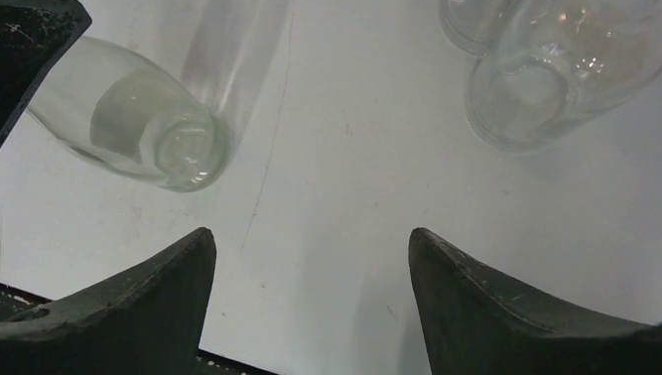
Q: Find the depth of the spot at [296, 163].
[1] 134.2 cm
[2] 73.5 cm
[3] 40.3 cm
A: 3
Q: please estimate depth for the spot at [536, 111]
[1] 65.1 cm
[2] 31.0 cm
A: 2
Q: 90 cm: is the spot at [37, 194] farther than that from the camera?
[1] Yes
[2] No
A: 2
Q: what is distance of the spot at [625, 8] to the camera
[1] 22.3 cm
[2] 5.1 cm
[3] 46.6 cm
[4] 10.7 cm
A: 1
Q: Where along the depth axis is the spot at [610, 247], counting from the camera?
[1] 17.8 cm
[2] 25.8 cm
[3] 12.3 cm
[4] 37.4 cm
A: 4
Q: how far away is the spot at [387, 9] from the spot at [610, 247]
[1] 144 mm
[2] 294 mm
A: 2
